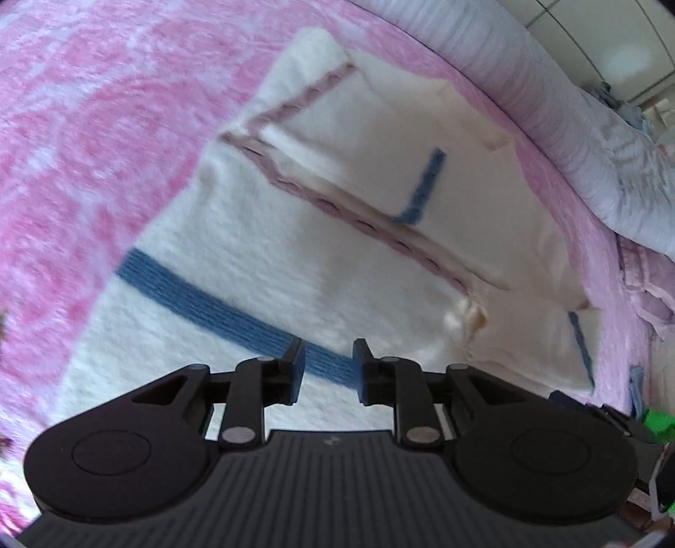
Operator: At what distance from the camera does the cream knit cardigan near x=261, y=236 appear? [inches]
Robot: Estimated at 8.2 inches.
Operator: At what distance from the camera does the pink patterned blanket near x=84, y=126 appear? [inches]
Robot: Close to 6.7 inches.
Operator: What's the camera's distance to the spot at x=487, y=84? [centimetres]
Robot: That's 43.0 centimetres.
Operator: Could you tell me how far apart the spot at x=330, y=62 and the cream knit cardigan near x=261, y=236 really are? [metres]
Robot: Around 0.244 metres, point to point.
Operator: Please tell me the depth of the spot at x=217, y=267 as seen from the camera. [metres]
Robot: Around 0.188 metres.
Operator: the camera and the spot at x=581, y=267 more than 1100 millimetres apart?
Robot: no
